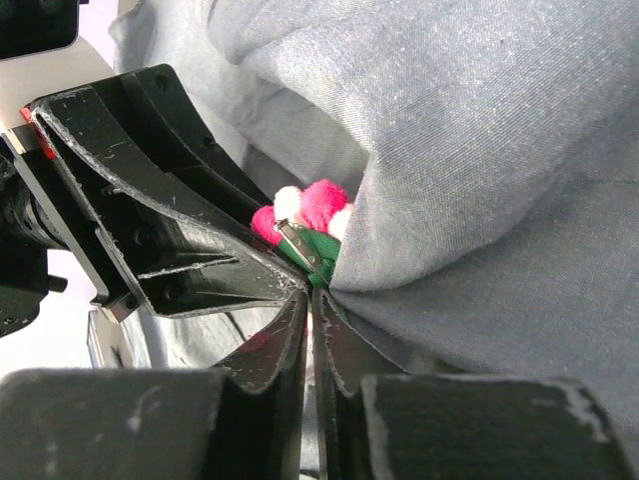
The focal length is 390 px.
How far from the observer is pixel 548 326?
98mm

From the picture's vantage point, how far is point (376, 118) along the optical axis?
9.1 centimetres

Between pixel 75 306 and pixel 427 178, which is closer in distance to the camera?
pixel 427 178

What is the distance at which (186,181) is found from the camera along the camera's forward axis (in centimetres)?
16.6

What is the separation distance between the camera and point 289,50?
13.5cm

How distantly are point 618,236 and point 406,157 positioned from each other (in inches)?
2.04

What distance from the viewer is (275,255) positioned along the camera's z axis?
0.149 meters

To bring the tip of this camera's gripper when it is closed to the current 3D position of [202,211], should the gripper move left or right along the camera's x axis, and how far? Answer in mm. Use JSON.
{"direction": "left", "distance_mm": 41}

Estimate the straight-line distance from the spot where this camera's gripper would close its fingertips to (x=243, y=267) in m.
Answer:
0.031

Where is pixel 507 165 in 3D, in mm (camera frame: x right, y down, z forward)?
(39, -16, 80)

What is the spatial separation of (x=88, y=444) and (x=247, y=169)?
210 millimetres

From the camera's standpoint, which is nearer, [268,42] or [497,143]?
[497,143]

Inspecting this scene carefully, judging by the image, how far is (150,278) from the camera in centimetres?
17.0

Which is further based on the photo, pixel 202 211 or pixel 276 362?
pixel 202 211

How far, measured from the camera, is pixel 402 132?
8.7 centimetres

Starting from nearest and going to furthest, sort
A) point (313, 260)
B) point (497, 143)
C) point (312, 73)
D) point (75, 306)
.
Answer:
point (497, 143) → point (312, 73) → point (313, 260) → point (75, 306)

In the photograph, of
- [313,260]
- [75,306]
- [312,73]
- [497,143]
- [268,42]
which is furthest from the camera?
[75,306]

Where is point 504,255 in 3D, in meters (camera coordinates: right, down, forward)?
(0.051, 0.003, 0.107)

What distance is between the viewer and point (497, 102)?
3.10 inches

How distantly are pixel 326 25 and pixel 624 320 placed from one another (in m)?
0.115

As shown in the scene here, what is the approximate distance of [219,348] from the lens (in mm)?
259

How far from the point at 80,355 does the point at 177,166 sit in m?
0.820

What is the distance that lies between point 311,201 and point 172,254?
7.3cm

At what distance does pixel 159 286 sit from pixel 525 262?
0.146 metres

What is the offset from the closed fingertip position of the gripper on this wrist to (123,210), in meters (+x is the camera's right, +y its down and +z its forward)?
(-0.077, -0.034, 0.011)

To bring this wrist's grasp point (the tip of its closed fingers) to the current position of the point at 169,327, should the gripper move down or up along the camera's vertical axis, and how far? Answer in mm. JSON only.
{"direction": "down", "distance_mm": 52}

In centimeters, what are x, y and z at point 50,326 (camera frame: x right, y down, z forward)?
(-52.3, 16.1, 75.2)
